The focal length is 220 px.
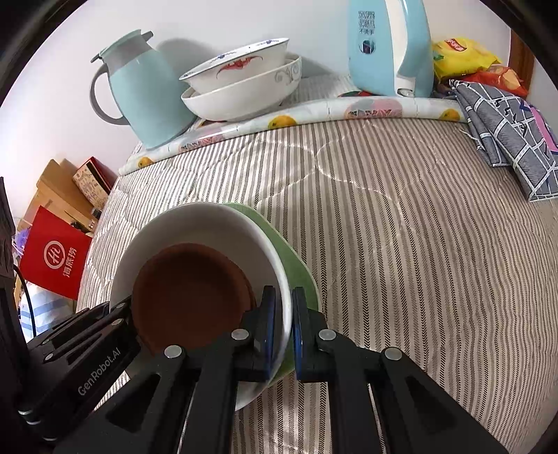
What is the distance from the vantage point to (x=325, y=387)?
127 millimetres

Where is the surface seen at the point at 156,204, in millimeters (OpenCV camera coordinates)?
(-178, -47, 261)

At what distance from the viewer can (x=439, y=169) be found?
0.185m

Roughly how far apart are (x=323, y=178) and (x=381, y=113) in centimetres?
13.3

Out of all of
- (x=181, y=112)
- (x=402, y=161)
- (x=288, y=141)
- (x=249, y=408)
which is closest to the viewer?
(x=249, y=408)

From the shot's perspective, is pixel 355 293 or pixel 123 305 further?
pixel 355 293

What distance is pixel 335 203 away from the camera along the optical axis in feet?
0.640

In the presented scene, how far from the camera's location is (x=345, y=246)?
0.174 metres

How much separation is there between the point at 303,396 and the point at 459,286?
15.3 centimetres

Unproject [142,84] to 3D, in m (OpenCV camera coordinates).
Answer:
(-0.233, -0.253, 0.226)

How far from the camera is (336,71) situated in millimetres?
327

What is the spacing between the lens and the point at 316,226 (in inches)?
7.42

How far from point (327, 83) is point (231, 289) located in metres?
0.381

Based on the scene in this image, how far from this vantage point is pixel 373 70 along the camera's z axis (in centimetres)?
22.0

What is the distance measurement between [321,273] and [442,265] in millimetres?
107

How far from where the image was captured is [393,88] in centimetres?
22.1

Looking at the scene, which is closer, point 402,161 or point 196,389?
point 196,389
